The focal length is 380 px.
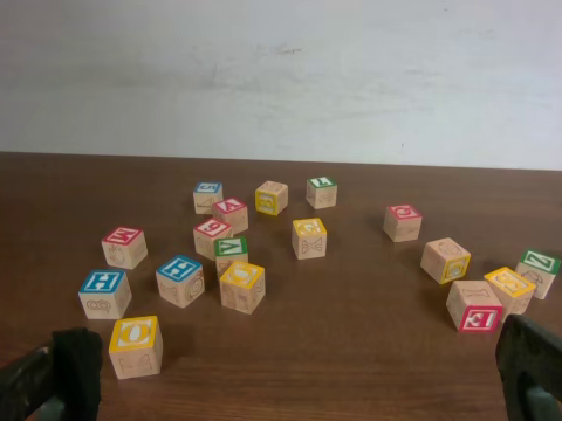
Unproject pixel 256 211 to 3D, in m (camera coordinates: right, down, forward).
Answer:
(-0.030, 0.001, 0.487)

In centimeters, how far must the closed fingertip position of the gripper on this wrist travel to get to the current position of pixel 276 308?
24.9

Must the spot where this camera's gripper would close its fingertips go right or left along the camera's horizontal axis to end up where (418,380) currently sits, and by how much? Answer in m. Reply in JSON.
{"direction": "right", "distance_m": 0.101}

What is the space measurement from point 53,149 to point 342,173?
49.3cm

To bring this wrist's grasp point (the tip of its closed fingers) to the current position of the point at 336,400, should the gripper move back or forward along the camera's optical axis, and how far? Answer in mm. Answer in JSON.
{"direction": "forward", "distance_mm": 167}

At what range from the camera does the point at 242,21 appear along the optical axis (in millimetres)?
526

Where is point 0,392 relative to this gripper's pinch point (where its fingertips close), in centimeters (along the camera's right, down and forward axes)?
(-4.8, -0.3, -3.1)

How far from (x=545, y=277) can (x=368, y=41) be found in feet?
1.216

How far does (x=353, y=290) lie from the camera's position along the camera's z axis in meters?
0.359

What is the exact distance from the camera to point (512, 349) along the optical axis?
8.5 cm

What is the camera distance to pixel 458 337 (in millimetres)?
310

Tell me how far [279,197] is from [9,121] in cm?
49.7

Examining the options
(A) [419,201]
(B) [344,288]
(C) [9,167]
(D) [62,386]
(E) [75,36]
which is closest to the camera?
(D) [62,386]

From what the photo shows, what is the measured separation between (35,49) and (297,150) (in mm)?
423

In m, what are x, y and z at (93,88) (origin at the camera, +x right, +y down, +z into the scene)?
(-0.292, -0.191, 0.593)

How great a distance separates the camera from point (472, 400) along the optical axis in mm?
262

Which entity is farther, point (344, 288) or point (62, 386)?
point (344, 288)

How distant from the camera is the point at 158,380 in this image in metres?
0.275

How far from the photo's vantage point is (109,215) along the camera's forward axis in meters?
0.475

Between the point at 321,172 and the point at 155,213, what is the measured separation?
9.98 inches

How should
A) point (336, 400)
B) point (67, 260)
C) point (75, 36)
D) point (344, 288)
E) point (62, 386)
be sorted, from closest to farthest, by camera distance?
point (62, 386)
point (336, 400)
point (344, 288)
point (67, 260)
point (75, 36)

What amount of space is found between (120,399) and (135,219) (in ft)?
0.815

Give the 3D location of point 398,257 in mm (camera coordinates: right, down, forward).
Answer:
(125, 50, 402)

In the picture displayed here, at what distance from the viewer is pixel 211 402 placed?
26.1 centimetres

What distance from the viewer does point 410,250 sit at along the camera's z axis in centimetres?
41.3

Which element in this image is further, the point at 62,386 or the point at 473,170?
the point at 473,170

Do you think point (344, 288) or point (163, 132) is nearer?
point (344, 288)
